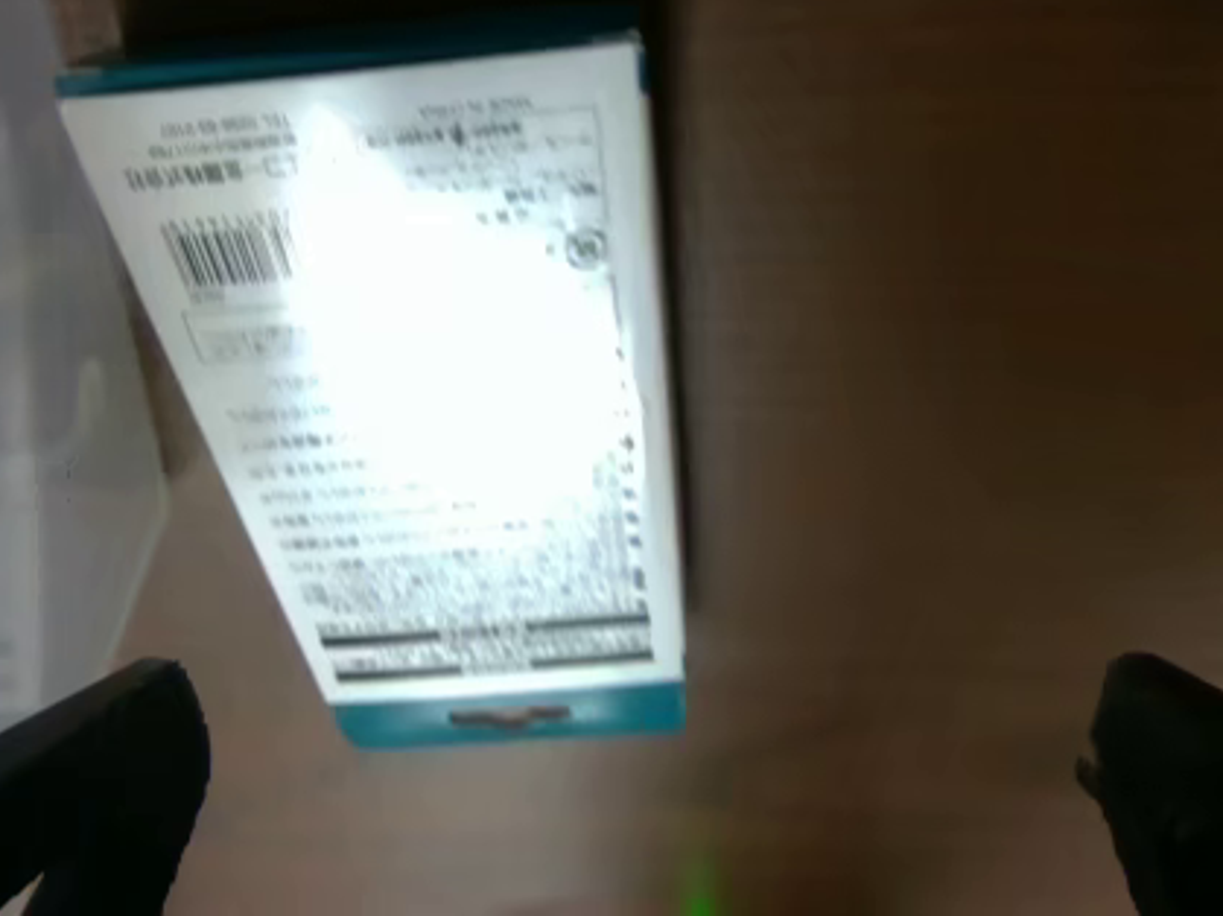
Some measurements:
[INFO] width (the box at pixel 377,196) (centimetres): 7.5
[INFO] depth at the box at pixel 377,196 (centimetres): 12.8
